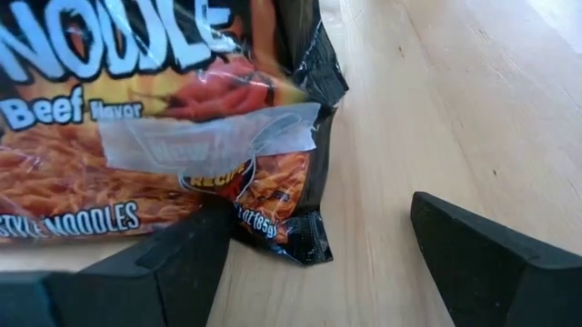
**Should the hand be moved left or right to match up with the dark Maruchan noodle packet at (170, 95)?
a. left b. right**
a.

